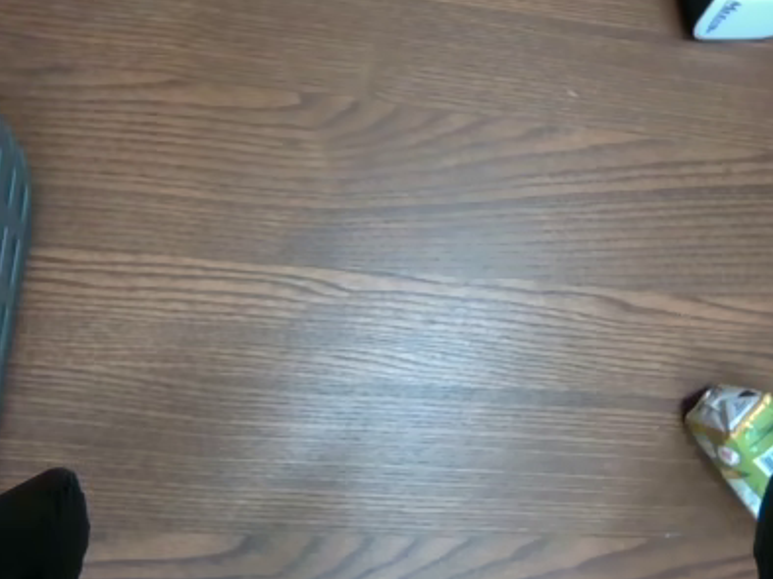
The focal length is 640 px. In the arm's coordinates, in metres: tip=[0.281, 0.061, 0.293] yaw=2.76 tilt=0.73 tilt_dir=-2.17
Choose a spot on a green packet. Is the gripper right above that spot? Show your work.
Green packet: pixel (754, 442)
Spot straight below the gripper: (314, 458)
Offset right in the picture ≈ 0.257 m
Offset up in the picture ≈ 0.009 m
Picture right, in the arm's axes = (cos(yaw), sin(yaw)) = (cos(2.76), sin(2.76)) = (-0.928, 0.372)
Picture up, in the arm's axes = (-sin(yaw), cos(yaw)) = (-0.372, -0.928)
Move = offset right × picture right + offset up × picture up = 0.257 × (-0.928, 0.372) + 0.009 × (-0.372, -0.928) = (-0.242, 0.087) m
Target = tip + move = (0.281, 0.061) + (-0.242, 0.087) = (0.039, 0.148) m
Distance to move = √((-0.242)² + 0.087²) = 0.257 m
Lined up (within 0.02 m)? 0.257 ≥ 0.02, so no
